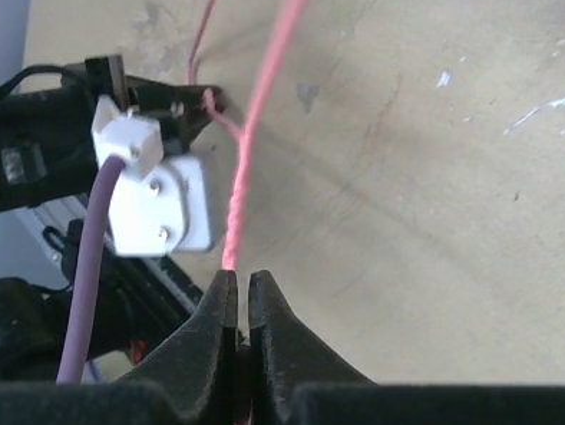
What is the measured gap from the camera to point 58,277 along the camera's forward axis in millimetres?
589

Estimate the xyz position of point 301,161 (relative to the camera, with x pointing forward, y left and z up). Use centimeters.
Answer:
(35.0, -1.1, 3.1)

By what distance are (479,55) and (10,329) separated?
34.7 centimetres

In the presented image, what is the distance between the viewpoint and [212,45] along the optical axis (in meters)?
0.38

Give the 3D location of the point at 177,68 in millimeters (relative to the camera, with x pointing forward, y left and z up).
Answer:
(409, 77, 105)

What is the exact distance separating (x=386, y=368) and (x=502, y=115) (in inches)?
6.25

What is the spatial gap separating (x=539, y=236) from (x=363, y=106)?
4.43 inches

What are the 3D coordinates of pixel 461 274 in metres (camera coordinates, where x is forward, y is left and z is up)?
(0.296, -0.092, -0.032)

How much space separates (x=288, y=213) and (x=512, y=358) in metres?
0.15

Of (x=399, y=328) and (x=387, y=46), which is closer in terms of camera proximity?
(x=387, y=46)

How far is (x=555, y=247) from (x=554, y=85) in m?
0.07

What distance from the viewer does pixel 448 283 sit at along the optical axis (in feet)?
0.99

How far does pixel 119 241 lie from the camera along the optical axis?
0.23 m

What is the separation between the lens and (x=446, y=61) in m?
0.28

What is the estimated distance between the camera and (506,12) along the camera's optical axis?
0.26 m

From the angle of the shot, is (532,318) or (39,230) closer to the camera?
(532,318)

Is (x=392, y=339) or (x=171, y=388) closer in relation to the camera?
(x=171, y=388)

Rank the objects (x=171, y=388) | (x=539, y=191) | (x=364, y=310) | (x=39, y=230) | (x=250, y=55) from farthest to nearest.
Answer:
(x=39, y=230), (x=250, y=55), (x=364, y=310), (x=539, y=191), (x=171, y=388)

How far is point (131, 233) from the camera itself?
0.23 m

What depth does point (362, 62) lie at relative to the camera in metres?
0.31

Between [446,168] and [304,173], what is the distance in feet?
0.30

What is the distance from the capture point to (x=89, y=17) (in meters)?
0.47

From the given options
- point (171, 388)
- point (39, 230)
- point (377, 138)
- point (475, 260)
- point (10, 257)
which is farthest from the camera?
point (10, 257)
